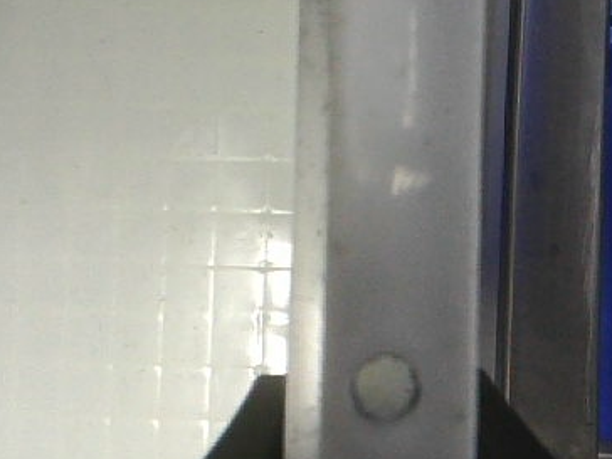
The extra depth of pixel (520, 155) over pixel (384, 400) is 24.2 centimetres.
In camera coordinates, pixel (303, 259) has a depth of 8.6 centimetres.
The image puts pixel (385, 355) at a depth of 8.2 centimetres.
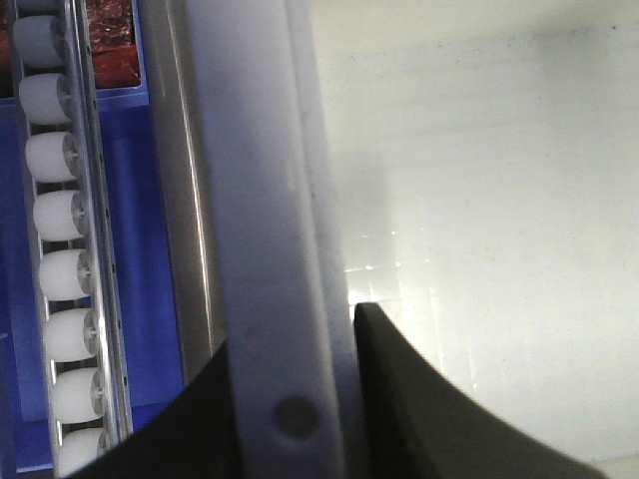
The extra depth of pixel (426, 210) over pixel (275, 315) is 21.7 centimetres.
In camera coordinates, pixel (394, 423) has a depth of 8.4 centimetres.
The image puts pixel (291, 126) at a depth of 7.4 centimetres.
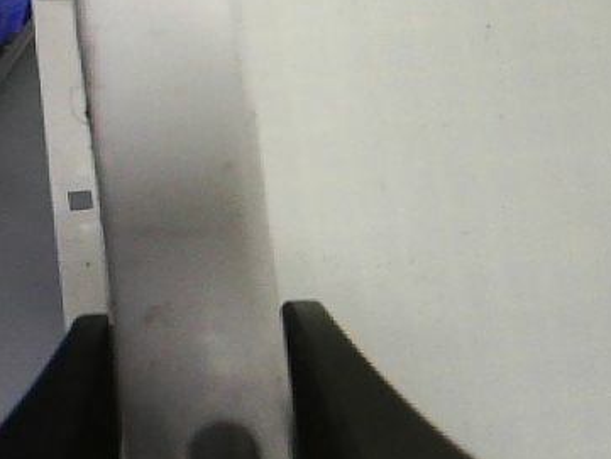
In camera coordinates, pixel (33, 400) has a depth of 9.3 centimetres.
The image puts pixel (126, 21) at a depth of 8.8 centimetres.
